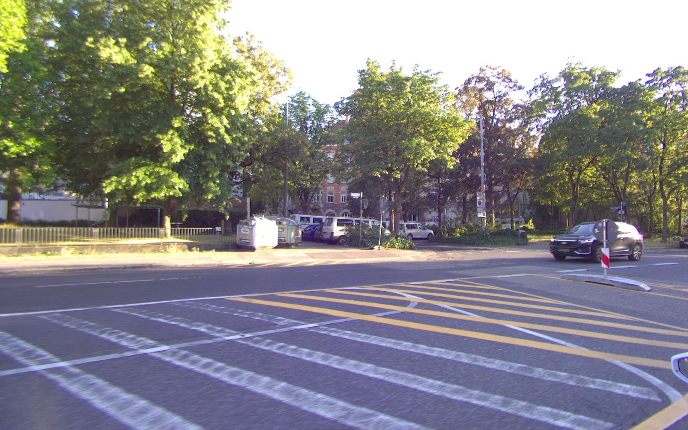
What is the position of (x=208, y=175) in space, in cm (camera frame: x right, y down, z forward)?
(-697, -204, 1775)

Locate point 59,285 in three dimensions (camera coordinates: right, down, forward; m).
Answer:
(-6.49, 1.47, 7.97)

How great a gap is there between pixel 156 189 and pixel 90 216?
100 feet

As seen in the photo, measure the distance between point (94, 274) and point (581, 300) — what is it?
483 inches

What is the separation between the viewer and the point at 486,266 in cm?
1212

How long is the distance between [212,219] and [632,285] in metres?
33.5

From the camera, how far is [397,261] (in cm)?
1428

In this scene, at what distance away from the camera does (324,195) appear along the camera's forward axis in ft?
213

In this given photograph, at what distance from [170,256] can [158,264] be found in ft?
5.79

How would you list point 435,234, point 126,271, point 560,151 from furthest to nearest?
point 435,234, point 560,151, point 126,271

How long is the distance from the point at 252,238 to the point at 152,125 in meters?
6.79

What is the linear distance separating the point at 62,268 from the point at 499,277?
13.4 m

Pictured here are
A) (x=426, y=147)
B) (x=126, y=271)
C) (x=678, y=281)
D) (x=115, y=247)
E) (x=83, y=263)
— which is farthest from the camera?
(x=426, y=147)

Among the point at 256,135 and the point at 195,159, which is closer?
the point at 195,159

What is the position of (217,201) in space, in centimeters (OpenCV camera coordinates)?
(-668, -80, 1826)

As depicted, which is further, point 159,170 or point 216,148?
point 216,148

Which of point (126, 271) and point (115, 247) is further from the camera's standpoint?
point (115, 247)

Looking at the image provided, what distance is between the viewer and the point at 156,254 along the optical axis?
14.8 meters

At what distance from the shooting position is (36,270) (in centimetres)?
1120

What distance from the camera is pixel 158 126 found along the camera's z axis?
1648cm

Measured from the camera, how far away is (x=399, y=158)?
22211 millimetres

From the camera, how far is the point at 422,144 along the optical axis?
65.2 feet

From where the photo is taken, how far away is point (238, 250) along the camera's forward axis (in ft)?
55.8
